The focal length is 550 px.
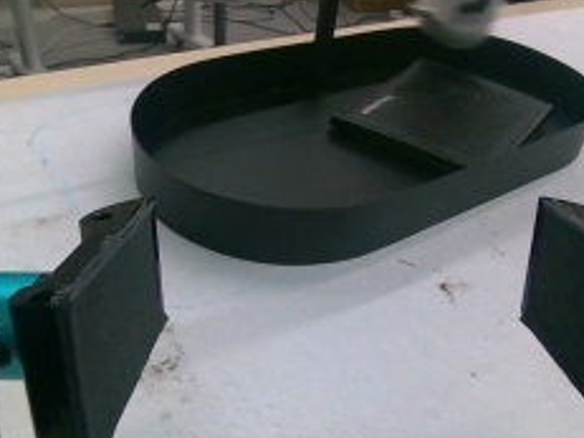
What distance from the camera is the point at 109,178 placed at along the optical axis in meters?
0.274

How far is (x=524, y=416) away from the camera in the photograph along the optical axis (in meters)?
0.184

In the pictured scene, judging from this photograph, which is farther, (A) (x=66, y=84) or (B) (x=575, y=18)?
(B) (x=575, y=18)

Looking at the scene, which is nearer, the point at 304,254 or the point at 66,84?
the point at 304,254

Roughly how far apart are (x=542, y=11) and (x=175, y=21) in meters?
1.725

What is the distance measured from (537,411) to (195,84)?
239 mm

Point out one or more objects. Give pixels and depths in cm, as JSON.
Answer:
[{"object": "tray", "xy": [266, 229], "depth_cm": 22.3}]

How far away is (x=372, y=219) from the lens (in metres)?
0.233

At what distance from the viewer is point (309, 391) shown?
0.186 metres

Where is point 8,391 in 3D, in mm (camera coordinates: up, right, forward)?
(-55, -91, 175)

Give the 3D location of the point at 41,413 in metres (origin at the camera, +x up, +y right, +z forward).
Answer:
(-0.027, -0.034, 0.075)

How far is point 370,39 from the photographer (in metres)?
0.381

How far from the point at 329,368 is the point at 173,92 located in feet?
0.604

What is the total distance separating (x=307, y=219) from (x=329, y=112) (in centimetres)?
14.3

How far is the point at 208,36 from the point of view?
2.039 metres

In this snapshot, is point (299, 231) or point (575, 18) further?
point (575, 18)

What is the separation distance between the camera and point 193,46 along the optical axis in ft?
6.416

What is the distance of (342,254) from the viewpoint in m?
0.237
